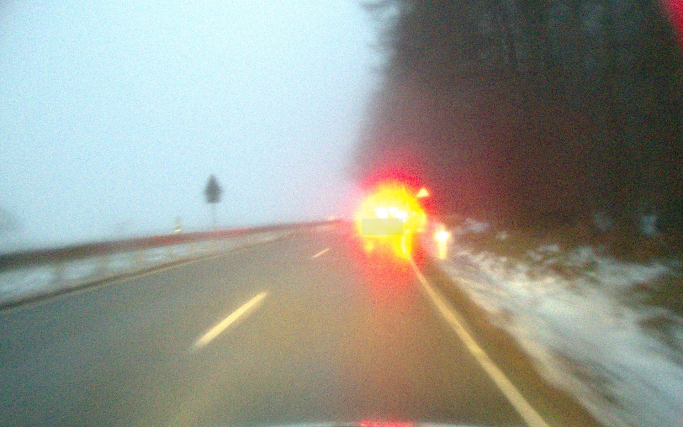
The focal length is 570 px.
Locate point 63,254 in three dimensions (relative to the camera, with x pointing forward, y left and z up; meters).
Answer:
(11.22, 5.55, -0.83)

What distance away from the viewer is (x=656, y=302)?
837 centimetres

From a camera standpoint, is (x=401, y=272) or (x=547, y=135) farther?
(x=547, y=135)

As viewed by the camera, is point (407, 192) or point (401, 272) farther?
point (407, 192)

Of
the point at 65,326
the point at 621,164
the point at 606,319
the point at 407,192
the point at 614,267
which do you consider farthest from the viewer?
the point at 407,192

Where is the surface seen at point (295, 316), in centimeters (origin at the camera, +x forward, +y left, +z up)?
(811, 73, -143)

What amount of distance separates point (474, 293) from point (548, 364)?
429 centimetres

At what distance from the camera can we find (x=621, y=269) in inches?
427

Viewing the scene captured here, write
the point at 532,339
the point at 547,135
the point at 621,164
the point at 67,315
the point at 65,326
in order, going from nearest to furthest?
the point at 532,339
the point at 65,326
the point at 67,315
the point at 621,164
the point at 547,135

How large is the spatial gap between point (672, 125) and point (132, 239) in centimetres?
1195

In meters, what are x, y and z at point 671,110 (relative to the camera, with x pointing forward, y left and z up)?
(9.79, -5.54, 1.62)

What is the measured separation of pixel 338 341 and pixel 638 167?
7522 millimetres

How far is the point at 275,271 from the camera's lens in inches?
545

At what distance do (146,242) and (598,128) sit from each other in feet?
36.7

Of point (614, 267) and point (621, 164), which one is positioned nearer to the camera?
point (614, 267)

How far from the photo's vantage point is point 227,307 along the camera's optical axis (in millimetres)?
8744

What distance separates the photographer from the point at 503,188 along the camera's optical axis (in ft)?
65.2

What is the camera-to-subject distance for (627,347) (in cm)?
721

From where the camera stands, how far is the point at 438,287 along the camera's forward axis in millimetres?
11070

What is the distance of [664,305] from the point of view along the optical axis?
8.10 metres

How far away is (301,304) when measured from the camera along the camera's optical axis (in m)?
9.09

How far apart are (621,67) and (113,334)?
11.1 metres

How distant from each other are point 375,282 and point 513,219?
32.7 ft
